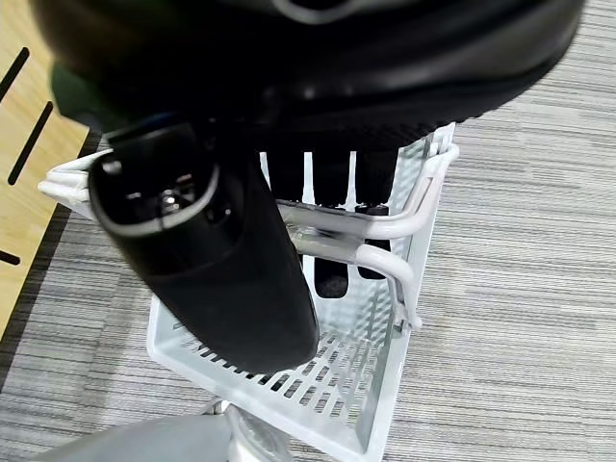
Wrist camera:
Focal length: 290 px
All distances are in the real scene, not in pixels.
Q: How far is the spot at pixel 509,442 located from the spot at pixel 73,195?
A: 74.6cm
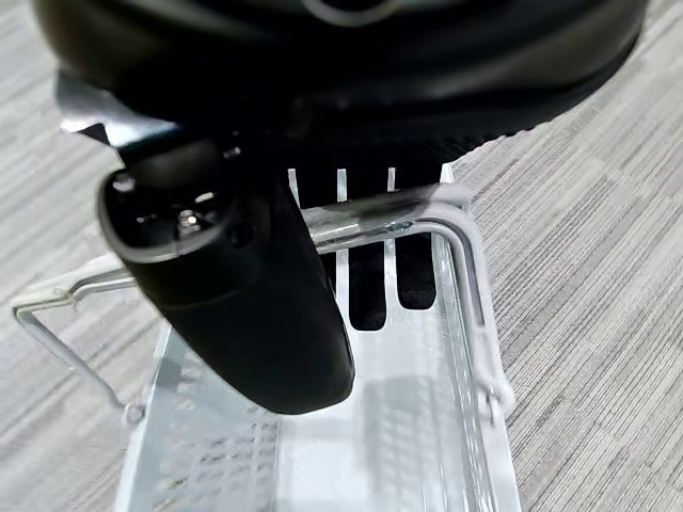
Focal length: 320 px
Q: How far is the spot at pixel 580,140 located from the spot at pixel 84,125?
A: 97.4cm
